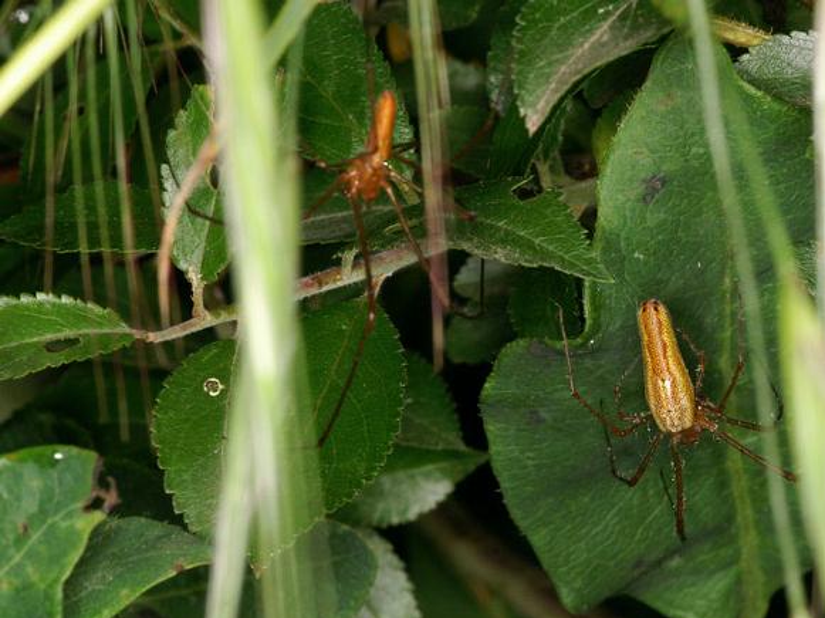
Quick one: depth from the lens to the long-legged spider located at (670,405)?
16.1 cm or so.
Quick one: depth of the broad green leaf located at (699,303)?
15.9 cm or so.
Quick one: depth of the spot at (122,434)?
18.0 cm or so.
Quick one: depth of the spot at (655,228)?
15.2 cm or so.
